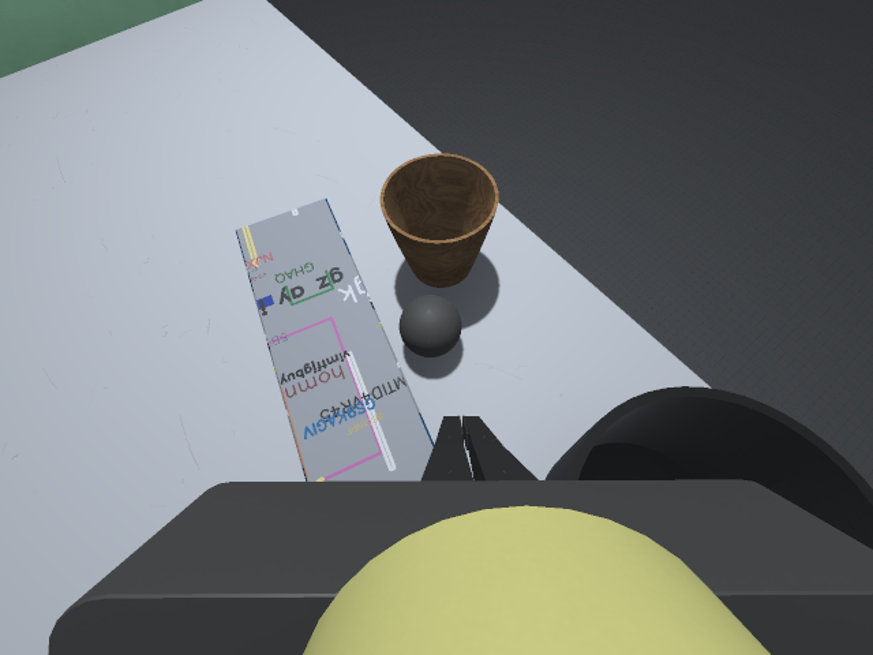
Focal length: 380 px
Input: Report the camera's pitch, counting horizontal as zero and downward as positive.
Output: ~65°
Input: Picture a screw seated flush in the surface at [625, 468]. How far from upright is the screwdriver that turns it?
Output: ~0°
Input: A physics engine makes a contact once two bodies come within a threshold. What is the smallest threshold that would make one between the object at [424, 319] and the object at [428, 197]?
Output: ~0.6 inches
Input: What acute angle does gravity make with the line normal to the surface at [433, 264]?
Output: ~80°
